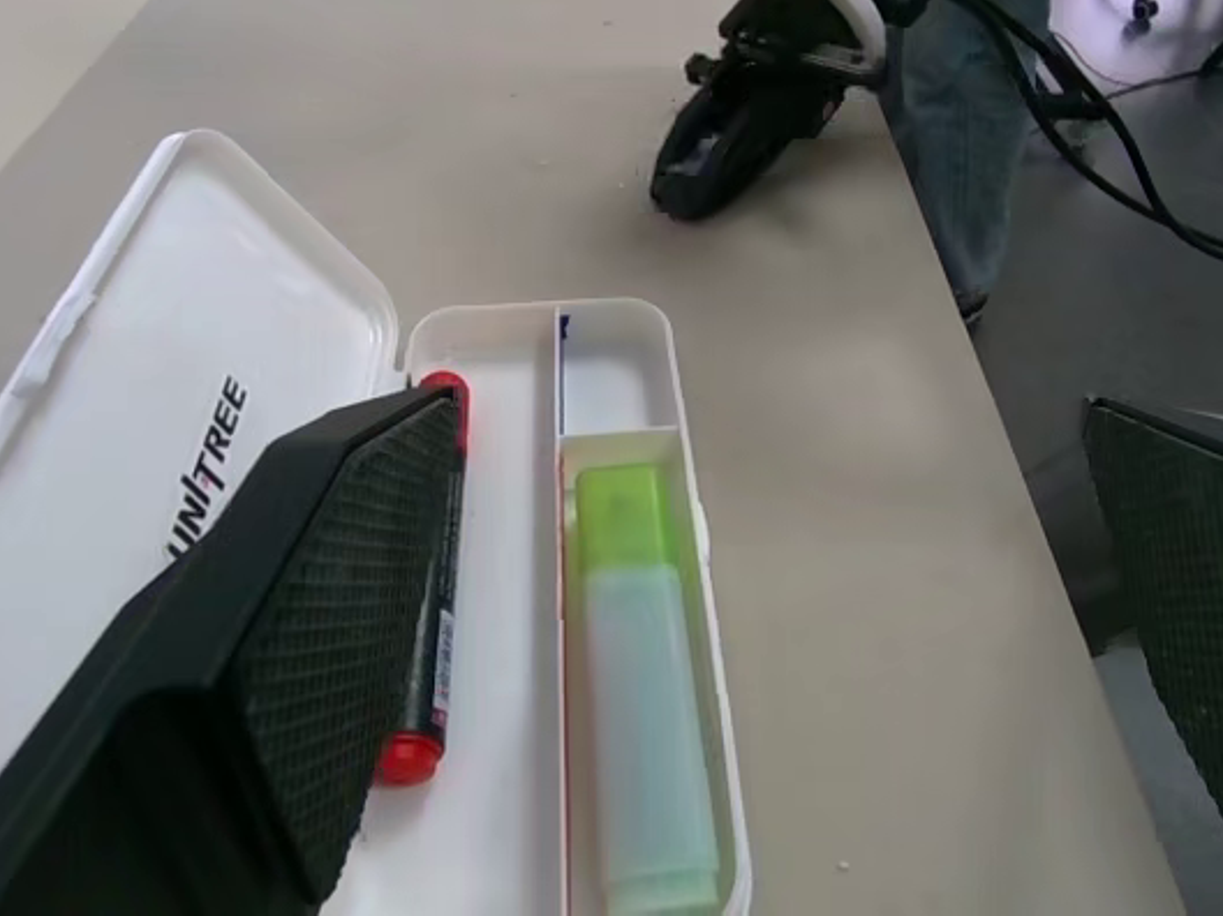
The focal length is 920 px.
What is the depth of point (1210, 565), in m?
0.08
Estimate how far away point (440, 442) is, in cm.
9.7
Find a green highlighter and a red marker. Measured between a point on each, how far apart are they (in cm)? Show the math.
Green highlighter: at (657, 836), depth ≈ 19.3 cm
Red marker: at (417, 748), depth ≈ 19.8 cm
Difference across the image ≈ 5.5 cm
Depth difference = 19.8 − 19.3 = 0.5 cm
Straight-line distance = √(difference across the image² + depth difference²) = √(5.5² + 0.5²) = 5.5 cm
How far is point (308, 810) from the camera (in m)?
0.07
